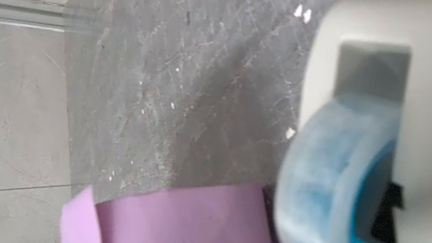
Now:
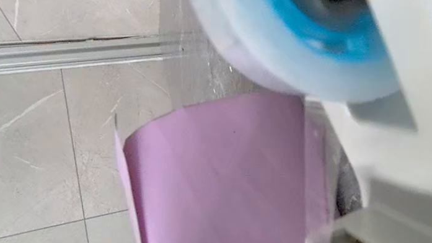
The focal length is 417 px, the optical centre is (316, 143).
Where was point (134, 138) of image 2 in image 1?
[110, 208]
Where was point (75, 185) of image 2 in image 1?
out of view
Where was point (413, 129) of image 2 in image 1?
out of view
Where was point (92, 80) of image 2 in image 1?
out of view
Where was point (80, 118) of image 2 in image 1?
out of view
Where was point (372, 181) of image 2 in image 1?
out of view
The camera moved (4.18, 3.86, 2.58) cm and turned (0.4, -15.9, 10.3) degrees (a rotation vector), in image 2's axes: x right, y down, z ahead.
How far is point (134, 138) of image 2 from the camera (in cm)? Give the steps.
Match in image 1: (110, 208)
Lens distortion: small, but non-square pixels can throw off triangulation
Estimated depth ~ 16.2 cm
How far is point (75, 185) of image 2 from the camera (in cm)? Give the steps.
Match in image 1: out of view, so can't triangulate
Estimated depth ~ 74.2 cm
